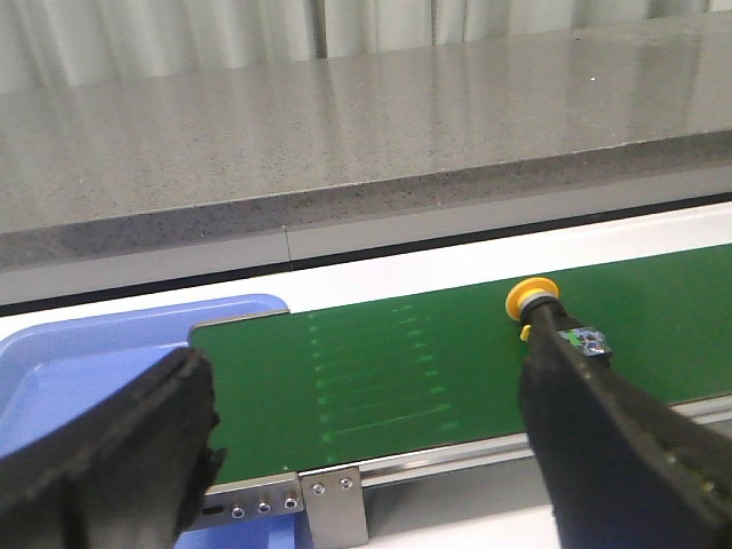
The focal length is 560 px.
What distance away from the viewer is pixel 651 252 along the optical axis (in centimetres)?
59.0

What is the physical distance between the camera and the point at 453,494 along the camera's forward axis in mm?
374

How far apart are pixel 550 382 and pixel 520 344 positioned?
0.988 feet

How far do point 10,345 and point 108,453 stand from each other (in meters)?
0.519

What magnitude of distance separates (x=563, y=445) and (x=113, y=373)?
1.613ft

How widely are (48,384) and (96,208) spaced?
18.5 cm

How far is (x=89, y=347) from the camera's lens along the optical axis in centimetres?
52.8

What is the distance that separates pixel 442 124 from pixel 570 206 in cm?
19.7

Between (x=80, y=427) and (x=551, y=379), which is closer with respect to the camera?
(x=80, y=427)

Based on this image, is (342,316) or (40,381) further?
(40,381)

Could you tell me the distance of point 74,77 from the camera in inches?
43.66

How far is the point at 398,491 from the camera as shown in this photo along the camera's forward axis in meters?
0.381

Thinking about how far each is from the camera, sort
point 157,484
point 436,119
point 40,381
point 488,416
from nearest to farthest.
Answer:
point 157,484 < point 488,416 < point 40,381 < point 436,119

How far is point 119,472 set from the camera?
7.8cm

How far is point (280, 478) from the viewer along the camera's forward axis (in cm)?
31.8

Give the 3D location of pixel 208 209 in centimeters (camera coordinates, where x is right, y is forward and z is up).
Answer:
(-16.4, 58.2, 4.1)

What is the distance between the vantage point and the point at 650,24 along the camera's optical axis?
115.3 cm

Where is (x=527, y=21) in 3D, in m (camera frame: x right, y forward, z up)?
(0.344, 1.210, 0.488)

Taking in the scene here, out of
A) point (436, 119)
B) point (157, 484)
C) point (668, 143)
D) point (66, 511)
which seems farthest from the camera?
point (436, 119)

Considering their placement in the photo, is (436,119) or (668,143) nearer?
(668,143)

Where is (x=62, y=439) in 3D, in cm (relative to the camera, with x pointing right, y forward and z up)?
(-4.0, 7.5, -2.5)

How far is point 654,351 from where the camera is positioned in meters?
0.370

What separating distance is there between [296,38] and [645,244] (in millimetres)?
803
